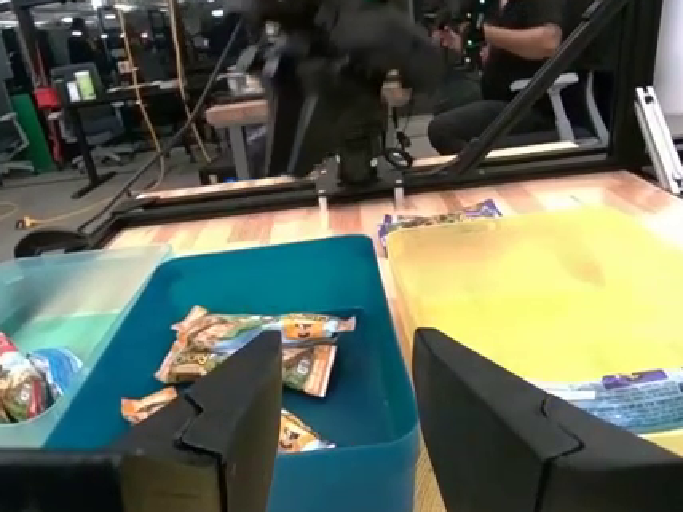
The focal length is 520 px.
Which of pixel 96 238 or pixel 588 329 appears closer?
pixel 588 329

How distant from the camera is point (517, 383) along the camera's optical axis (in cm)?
8.0

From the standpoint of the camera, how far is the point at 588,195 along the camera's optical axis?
2.213 ft

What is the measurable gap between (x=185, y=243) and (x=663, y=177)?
60.4cm

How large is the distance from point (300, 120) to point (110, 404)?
0.221 m

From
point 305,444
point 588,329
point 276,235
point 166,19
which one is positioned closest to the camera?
point 305,444

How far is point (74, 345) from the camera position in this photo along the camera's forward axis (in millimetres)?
463

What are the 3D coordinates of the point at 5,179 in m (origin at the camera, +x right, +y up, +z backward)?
(-3.131, 0.716, -4.583)

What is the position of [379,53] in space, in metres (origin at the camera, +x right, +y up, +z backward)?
(0.021, 0.116, -0.300)

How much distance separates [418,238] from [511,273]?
96 millimetres

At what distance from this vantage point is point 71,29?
3969mm

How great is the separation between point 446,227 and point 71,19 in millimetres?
4510

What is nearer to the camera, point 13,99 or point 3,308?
point 3,308

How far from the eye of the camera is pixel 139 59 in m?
4.012

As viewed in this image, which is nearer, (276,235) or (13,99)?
(276,235)

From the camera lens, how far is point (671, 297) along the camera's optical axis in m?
0.368

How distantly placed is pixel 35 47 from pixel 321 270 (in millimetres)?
4620

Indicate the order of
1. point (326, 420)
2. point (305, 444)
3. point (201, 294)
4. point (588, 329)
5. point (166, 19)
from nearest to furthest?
point (305, 444) → point (326, 420) → point (588, 329) → point (201, 294) → point (166, 19)

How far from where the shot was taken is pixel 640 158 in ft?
2.395

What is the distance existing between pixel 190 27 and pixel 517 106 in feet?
12.696

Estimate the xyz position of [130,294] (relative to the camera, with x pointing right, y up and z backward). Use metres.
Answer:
(-0.216, -0.039, -0.511)

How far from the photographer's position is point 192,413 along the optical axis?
0.067m

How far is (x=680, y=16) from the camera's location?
3.060 metres
